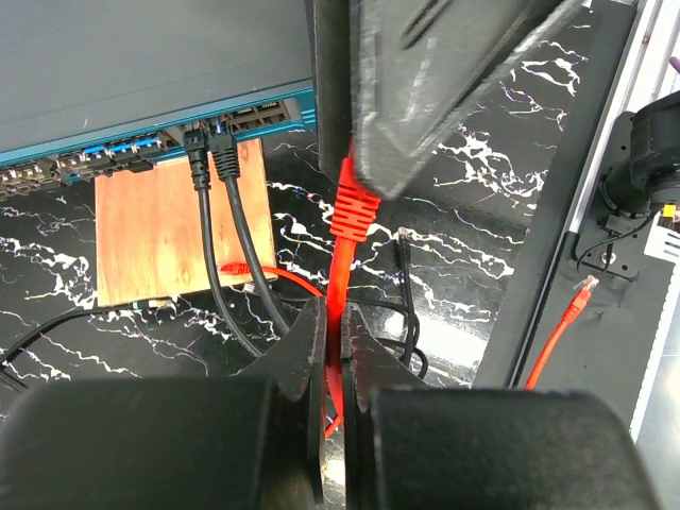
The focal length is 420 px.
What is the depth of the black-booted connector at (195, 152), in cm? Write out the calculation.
Physical span ≈ 3.2 cm
Edges: (192, 130), (202, 188)
Apparent span = √((202 - 192)² + (188 - 130)²) = 59 px
Distance = focal length · physical span / apparent span = 420 · 3.2 / 59 = 22.8 cm
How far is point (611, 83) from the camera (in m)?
0.52
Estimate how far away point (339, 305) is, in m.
0.13
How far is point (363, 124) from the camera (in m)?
0.10
